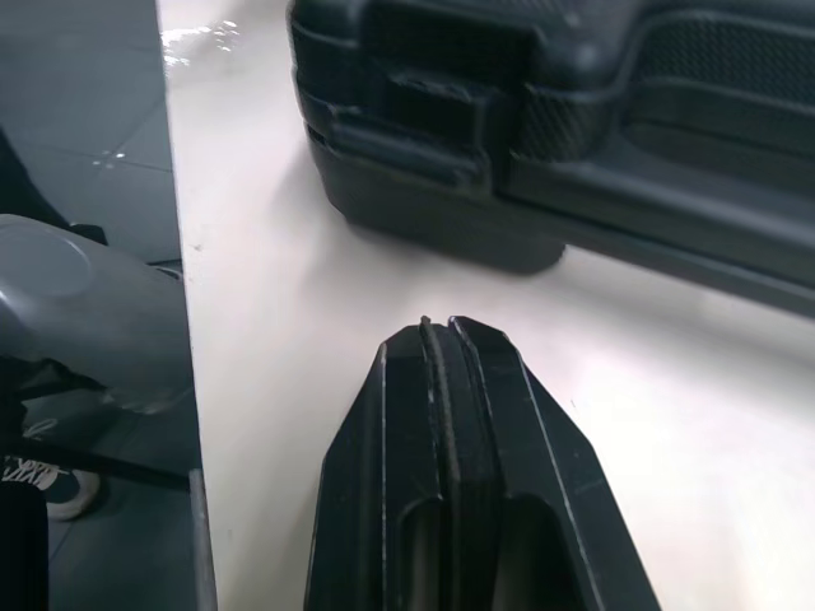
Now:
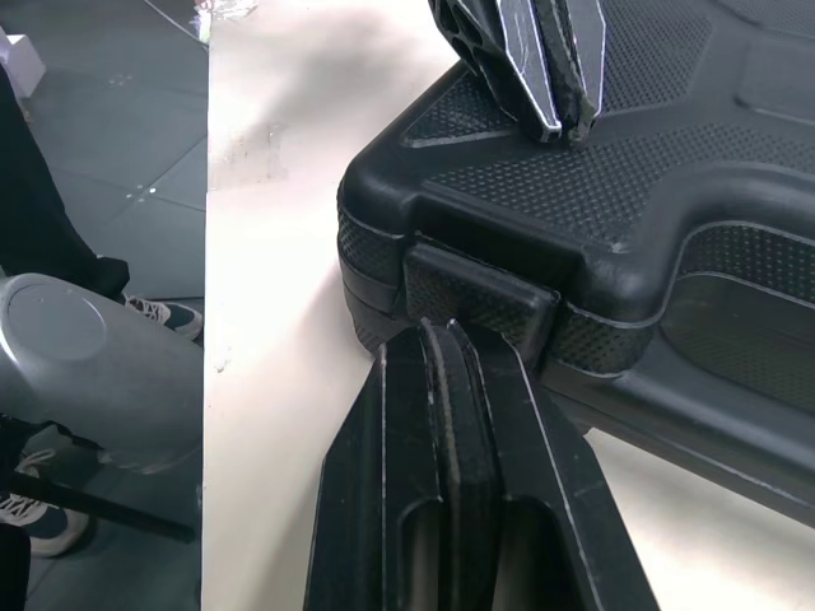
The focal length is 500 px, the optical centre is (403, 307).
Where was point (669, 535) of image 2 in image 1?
[644, 345]
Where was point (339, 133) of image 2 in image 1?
hidden
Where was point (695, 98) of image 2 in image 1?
out of view
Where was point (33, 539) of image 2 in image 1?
[49, 503]
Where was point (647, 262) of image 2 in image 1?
[600, 34]
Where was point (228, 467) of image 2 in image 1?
[213, 328]
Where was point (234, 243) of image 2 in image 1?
[200, 136]
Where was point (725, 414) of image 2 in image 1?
[686, 191]
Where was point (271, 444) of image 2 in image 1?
[254, 305]
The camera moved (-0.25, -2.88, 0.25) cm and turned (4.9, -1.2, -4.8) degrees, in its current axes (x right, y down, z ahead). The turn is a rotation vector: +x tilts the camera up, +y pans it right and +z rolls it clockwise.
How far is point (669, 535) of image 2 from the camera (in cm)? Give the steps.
Same point in image 1: (644, 345)
Lens distortion: small
Corrected for the turn = (644, 345) rotated by (-4.9, 1.2, 4.8) degrees = (654, 410)
Shift in y = 410 - 535 = -125 px
Pixels from centre = 410 - 307 = 103 px
Depth = (focal length · move down - pixels from centre · move ahead) / shift = (500 · (-2.88) - 103 · 0.25) / (-125) = (-1440 - 25.75) / (-125) = -1465.75 / (-125) = 11.7 cm
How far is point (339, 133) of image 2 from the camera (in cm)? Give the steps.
Same point in image 1: hidden, so can't triangulate
Depth by eye ≈ 23.5 cm
